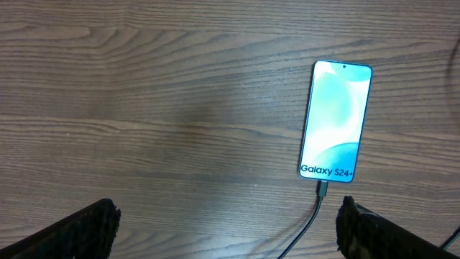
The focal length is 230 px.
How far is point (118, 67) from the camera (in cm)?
31.5
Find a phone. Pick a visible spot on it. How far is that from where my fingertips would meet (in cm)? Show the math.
Where the fingertips would meet: pixel (228, 212), depth ≈ 9.5 cm
Phone: pixel (341, 79), depth ≈ 30.2 cm
Forward = object depth - fingertip depth = 30.2 - 9.5 = 20.7 cm
Right of the fingertips ≈ 14.4 cm
Down from the fingertips ≈ -9.9 cm
Straight-line distance = √(forward² + right² + down²) = √(20.7² + 14.4² + (-9.9)²) = 27.1 cm
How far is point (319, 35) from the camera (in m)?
0.30
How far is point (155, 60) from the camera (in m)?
0.31
